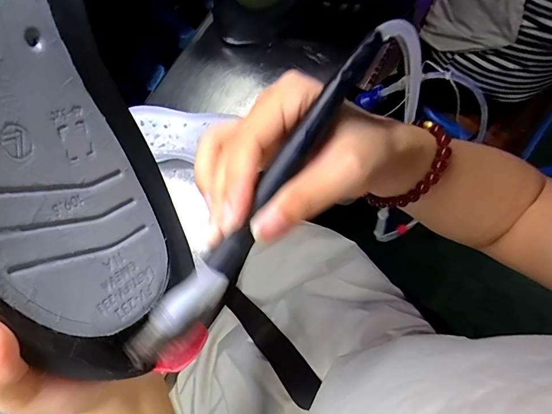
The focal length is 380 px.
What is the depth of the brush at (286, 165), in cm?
17.2
